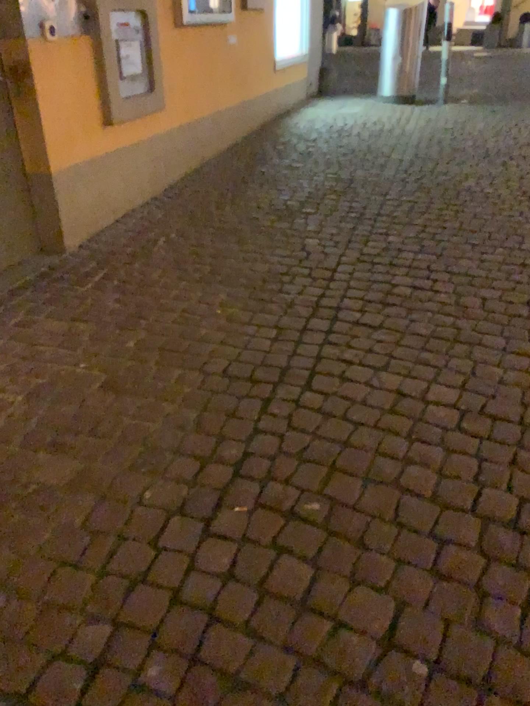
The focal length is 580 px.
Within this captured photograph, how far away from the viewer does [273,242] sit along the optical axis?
331 centimetres

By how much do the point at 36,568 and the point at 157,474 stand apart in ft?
1.36

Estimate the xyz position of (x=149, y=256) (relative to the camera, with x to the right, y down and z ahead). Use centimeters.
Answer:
(-62, -48, 312)

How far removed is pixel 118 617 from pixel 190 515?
0.33 metres

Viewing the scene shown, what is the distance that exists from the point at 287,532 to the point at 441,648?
46cm

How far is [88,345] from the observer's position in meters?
2.33

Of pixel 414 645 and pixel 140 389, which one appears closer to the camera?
pixel 414 645

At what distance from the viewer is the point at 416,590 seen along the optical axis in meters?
1.34

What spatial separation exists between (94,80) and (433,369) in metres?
2.45

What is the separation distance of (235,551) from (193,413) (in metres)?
0.59

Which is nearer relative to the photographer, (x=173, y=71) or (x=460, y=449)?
(x=460, y=449)

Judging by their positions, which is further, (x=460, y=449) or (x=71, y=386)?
(x=71, y=386)

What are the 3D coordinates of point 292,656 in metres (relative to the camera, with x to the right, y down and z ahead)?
(0.06, 0.66, 1.23)

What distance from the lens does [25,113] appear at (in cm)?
286

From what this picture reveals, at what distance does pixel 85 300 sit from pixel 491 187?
293 centimetres

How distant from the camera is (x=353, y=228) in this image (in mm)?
3477

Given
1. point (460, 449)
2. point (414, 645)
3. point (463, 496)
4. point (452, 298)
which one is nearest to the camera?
point (414, 645)

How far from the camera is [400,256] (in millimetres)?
3088

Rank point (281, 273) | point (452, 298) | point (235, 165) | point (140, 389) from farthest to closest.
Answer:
point (235, 165)
point (281, 273)
point (452, 298)
point (140, 389)

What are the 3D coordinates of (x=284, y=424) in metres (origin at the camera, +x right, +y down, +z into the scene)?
(0.07, 0.26, 1.90)

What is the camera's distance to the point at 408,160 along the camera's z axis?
4836 mm

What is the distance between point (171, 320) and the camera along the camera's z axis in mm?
2518

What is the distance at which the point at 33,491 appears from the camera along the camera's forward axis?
166 cm
